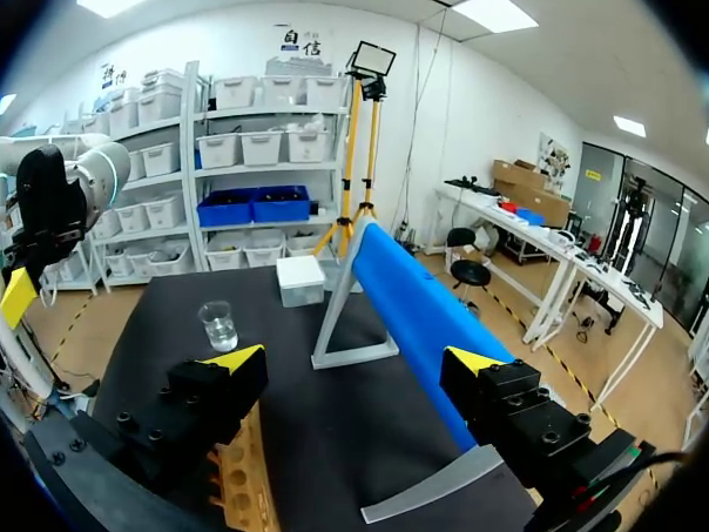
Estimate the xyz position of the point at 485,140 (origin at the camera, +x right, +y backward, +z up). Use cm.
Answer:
(165.5, -252.6, 158.4)

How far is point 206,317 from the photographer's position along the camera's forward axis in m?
0.397

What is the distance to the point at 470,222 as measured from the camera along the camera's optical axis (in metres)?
2.931

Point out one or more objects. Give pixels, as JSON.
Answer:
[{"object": "clear glass beaker", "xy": [218, 324]}]

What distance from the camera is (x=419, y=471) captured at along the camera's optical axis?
24.9cm

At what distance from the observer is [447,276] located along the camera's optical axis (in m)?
2.300

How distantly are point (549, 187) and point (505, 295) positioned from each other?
2.839 m

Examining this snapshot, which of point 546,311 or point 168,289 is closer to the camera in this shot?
point 168,289

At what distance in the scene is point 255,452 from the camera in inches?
8.86

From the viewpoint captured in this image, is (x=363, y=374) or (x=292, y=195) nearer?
(x=363, y=374)

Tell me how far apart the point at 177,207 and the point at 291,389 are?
1.890 meters

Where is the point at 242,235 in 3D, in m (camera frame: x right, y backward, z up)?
(-0.973, -1.988, 0.263)

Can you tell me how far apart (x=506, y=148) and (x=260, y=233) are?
10.673 feet

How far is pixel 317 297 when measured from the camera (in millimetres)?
583

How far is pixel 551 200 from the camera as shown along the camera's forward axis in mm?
2214

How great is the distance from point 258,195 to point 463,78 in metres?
2.616

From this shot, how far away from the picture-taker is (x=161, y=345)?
393 millimetres

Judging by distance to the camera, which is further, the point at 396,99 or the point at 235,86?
the point at 396,99
